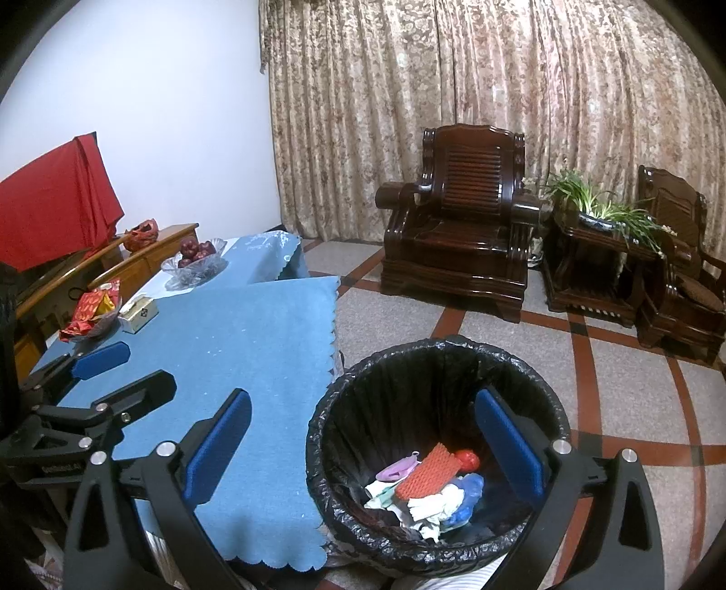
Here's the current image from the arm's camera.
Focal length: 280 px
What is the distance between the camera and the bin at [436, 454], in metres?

It's about 0.439 m away.

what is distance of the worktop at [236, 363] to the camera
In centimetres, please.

I'd estimate 48.5 cm.

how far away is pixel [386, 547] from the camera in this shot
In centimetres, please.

19.2 cm or so.

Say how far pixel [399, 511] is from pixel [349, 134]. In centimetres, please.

Roughly 246.1 cm in a straight line.

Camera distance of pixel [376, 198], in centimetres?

Roughly 137.9 cm from the viewpoint.

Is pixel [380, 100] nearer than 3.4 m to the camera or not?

yes

